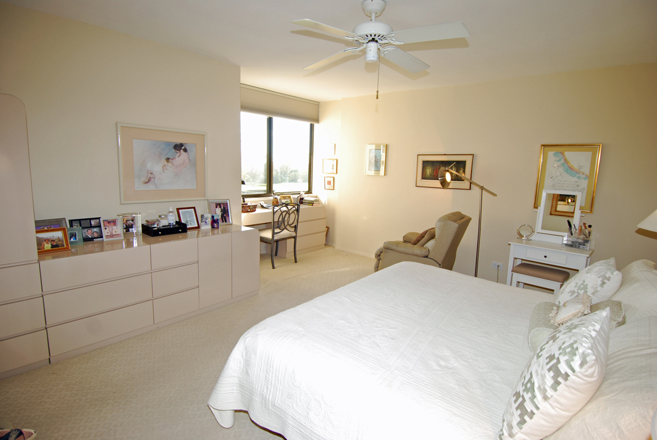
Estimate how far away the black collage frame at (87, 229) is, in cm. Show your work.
Edges: (69, 227), (101, 227)
Real size ≈ 26.5 cm
Size in the image = 101 - 69 = 32 px
Focal length ≈ 330 px
Depth = focal length × real size / size in the image = 330 × 26.5 / 32 = 273.3 cm
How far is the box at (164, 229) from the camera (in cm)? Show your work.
Edges: (141, 231), (187, 227)
Real size ≈ 43.4 cm
Size in the image = √((187 - 141)² + (231 - 227)²) = 46 px
Depth = focal length × real size / size in the image = 330 × 43.4 / 46 = 311.3 cm
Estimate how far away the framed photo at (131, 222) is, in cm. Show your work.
Edges: (117, 215), (140, 215)
Real size ≈ 21.3 cm
Size in the image = 140 - 117 = 23 px
Depth = focal length × real size / size in the image = 330 × 21.3 / 23 = 305.6 cm
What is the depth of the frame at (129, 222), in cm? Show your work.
Edges: (117, 215), (140, 215)
Real size ≈ 21.5 cm
Size in the image = 140 - 117 = 23 px
Depth = focal length × real size / size in the image = 330 × 21.5 / 23 = 308.5 cm
